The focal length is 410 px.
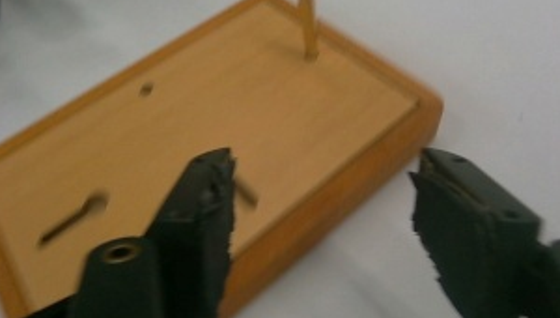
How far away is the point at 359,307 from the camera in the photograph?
142mm

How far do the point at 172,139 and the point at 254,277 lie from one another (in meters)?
0.066

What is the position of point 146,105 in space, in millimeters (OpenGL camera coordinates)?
(-58, 23, -179)

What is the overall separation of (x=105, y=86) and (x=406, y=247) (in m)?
0.149

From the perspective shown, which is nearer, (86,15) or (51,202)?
(51,202)

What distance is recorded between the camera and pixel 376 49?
212 mm

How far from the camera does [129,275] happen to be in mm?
62

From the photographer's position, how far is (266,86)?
0.579ft

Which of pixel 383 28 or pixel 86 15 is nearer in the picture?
pixel 383 28

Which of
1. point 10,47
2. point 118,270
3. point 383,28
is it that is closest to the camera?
point 118,270

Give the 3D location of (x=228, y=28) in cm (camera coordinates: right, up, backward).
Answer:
(-2.5, 6.5, -20.2)

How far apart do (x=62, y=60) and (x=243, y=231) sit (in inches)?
6.73

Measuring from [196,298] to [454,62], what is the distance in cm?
17.8

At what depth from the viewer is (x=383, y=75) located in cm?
17.2

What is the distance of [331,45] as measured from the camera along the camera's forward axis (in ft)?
0.612

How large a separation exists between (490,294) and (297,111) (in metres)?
0.109

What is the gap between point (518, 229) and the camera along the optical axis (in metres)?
0.068

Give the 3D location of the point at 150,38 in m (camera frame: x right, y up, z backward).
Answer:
(-0.076, 0.071, -0.241)

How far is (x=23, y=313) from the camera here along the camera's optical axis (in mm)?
131

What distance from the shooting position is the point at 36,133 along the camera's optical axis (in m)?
0.177

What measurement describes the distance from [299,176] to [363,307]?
0.168 ft

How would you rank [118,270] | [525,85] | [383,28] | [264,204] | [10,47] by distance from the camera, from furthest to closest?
[10,47], [383,28], [525,85], [264,204], [118,270]
